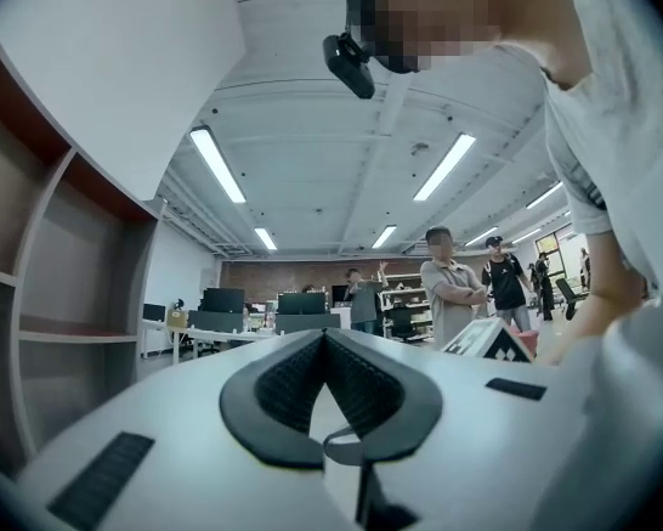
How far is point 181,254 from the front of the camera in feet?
11.435

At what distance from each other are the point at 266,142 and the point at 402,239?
409.9 cm

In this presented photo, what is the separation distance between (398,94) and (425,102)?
0.466 meters

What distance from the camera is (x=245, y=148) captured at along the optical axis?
1.790 metres

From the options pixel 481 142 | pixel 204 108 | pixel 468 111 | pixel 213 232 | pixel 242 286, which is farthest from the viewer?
pixel 242 286

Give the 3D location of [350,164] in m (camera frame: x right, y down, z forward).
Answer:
(0.267, -1.351, 2.228)

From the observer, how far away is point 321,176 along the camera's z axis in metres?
2.440

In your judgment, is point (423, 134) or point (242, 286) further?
point (242, 286)

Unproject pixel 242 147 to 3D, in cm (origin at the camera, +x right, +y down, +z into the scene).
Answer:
(-107.0, -139.2, 176.7)

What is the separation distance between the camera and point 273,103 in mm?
1292

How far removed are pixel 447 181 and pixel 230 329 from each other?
394.2cm

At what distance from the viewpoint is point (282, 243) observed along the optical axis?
4.493 meters

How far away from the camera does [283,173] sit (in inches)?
90.52

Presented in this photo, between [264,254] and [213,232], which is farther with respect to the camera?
[264,254]

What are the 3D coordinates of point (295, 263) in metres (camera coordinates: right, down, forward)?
(-0.954, -0.057, 4.815)

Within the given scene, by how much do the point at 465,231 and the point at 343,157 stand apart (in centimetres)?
436.9

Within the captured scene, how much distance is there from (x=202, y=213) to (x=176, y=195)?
0.652 metres

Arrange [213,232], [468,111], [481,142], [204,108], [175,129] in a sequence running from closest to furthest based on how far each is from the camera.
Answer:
1. [175,129]
2. [204,108]
3. [468,111]
4. [481,142]
5. [213,232]

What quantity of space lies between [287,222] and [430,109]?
3.175 m

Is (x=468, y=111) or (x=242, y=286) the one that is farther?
(x=242, y=286)

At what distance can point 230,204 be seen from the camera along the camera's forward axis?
291.4 centimetres

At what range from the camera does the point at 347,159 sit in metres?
2.138

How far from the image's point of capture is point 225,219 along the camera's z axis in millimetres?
3395
